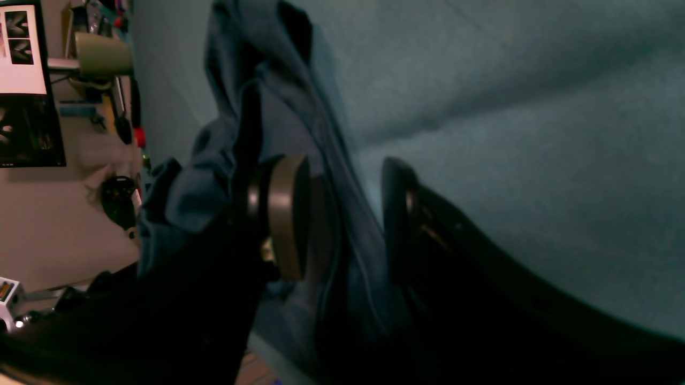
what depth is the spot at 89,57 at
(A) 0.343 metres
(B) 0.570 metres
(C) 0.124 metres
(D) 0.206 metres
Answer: (B)
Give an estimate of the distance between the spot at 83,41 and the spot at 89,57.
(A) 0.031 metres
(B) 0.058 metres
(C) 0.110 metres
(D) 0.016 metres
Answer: (A)
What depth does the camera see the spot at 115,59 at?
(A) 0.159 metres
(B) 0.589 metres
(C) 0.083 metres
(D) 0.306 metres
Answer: (B)
